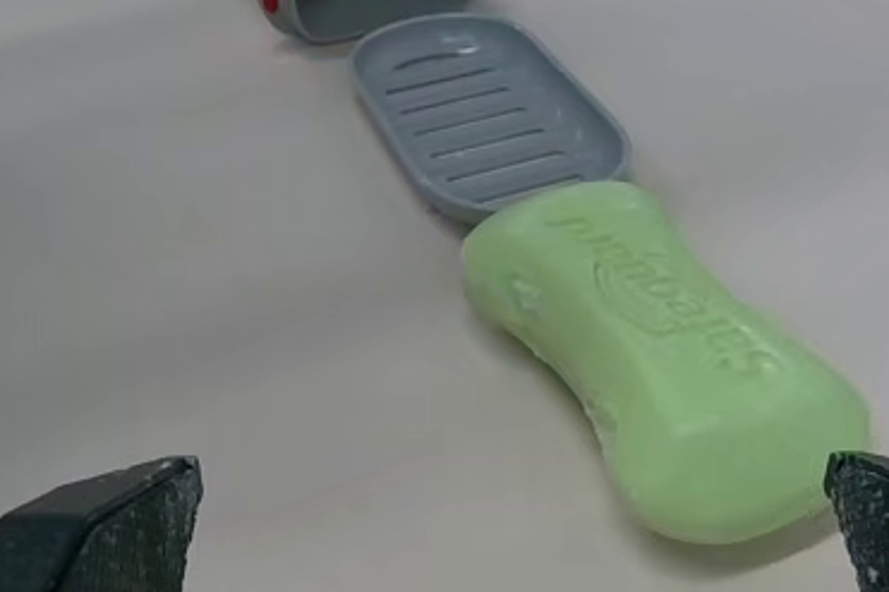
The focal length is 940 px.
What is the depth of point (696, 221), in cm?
22.4
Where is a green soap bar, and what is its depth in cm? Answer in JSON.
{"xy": [720, 418], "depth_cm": 15.9}
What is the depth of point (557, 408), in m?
0.19
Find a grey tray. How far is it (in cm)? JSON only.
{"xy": [480, 116], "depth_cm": 26.0}
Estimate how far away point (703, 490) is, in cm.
15.7
